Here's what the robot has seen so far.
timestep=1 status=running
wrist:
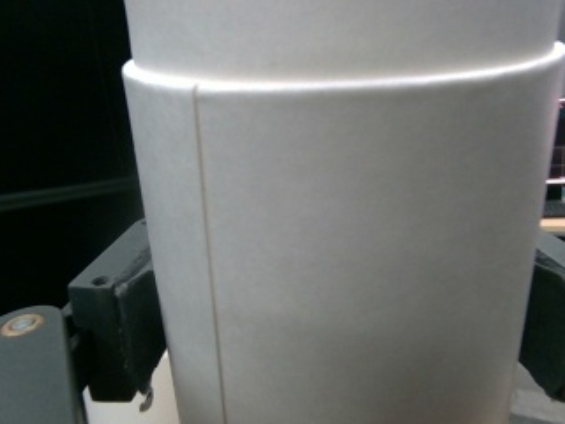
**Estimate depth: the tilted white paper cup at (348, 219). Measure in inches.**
1.8 inches

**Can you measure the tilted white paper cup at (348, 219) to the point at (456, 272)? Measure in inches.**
0.7 inches

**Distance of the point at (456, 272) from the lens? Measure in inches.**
2.0 inches

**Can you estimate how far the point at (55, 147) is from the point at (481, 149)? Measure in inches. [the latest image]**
48.8 inches

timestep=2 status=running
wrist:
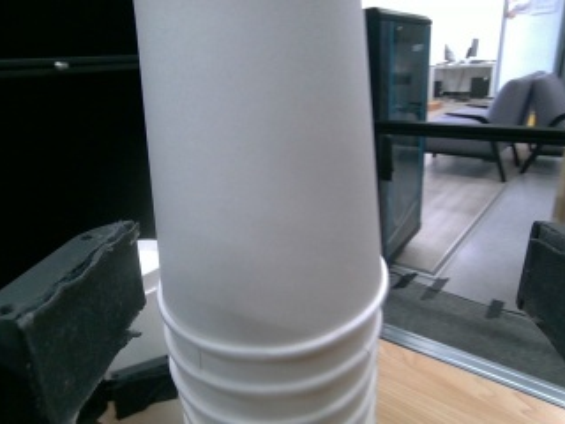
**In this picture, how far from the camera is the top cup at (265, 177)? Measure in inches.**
4.0 inches

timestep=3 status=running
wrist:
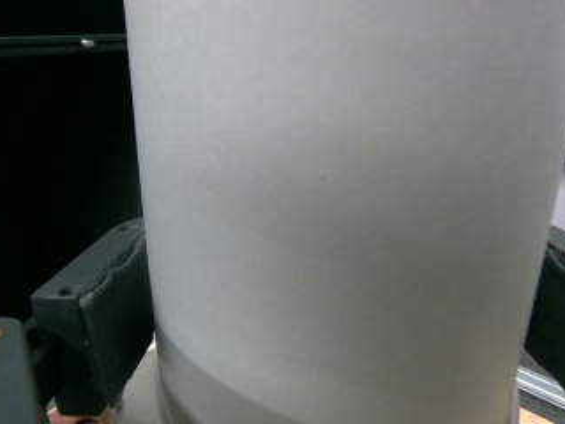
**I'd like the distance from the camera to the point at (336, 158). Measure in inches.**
1.7 inches

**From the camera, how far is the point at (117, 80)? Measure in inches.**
37.9 inches

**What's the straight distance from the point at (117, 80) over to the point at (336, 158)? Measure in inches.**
41.6 inches

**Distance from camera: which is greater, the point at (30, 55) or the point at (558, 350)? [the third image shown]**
the point at (30, 55)

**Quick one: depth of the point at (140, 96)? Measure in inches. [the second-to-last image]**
43.2 inches

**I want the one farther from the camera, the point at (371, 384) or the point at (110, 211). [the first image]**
the point at (110, 211)

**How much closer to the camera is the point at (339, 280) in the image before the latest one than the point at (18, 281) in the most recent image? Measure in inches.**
31.2 inches

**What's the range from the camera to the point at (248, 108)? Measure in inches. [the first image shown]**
1.7 inches

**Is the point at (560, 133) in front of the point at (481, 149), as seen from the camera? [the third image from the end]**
no

